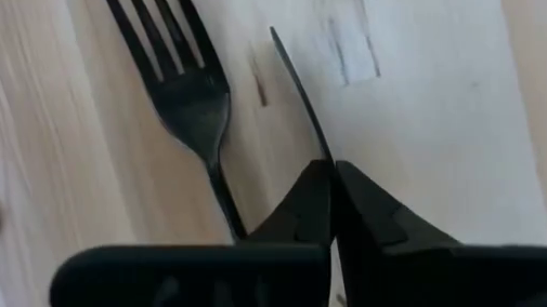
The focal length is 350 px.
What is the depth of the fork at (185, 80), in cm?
10.0
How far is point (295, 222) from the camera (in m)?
0.067
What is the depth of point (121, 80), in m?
0.102
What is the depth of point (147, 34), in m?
0.102
